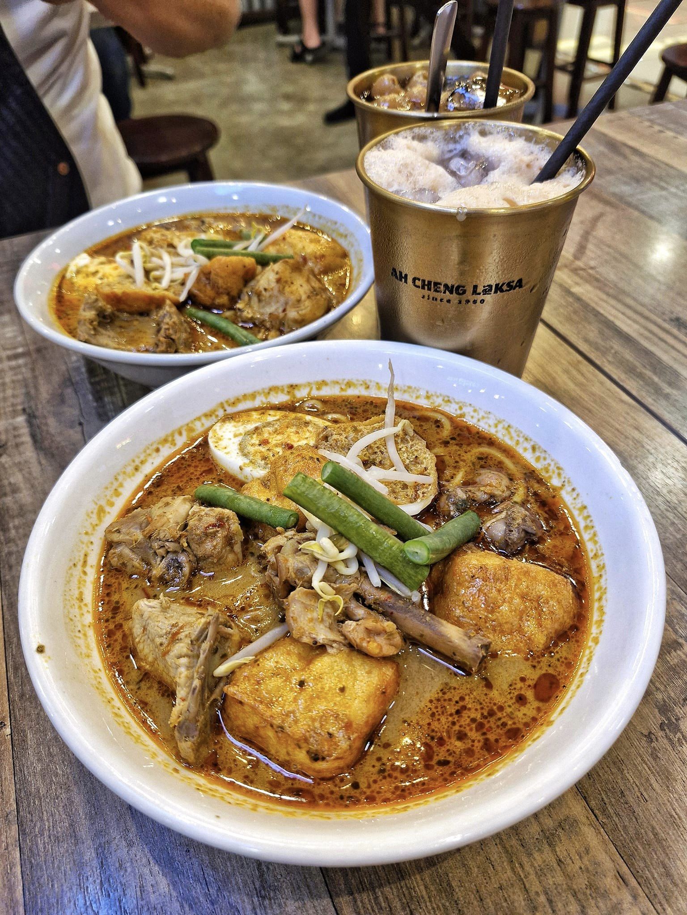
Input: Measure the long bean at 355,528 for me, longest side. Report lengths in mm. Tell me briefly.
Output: Measured end to end, the long bean at 355,528 is approximately 57 millimetres.
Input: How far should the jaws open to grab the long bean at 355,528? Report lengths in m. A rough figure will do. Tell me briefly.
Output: From the image, the width of the long bean at 355,528 is estimated at 0.01 metres.
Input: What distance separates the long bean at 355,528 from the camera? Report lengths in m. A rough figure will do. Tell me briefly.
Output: From where the picture was taken, the long bean at 355,528 is about 0.27 metres away.
